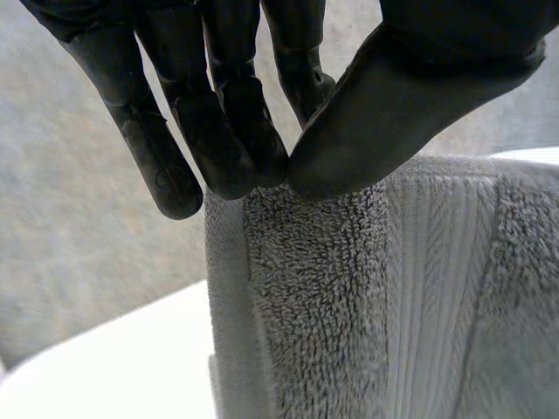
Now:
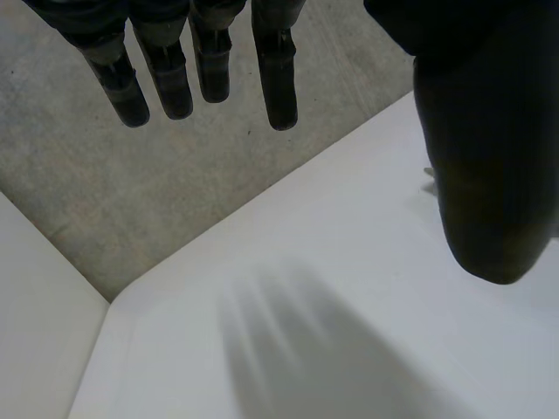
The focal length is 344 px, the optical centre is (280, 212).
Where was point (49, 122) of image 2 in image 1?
[11, 183]
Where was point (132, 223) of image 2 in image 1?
[61, 291]
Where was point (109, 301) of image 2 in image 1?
[7, 369]
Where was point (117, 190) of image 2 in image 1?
[56, 257]
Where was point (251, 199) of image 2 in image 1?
[184, 287]
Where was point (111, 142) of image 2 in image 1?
[65, 212]
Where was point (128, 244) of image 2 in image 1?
[50, 311]
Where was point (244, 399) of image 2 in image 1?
out of view
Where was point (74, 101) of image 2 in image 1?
[42, 170]
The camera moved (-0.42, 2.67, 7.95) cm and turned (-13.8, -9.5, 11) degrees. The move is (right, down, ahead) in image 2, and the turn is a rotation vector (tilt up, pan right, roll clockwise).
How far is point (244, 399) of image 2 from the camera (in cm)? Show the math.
Match in image 1: out of view, so can't triangulate
Estimated depth ≈ 24.8 cm
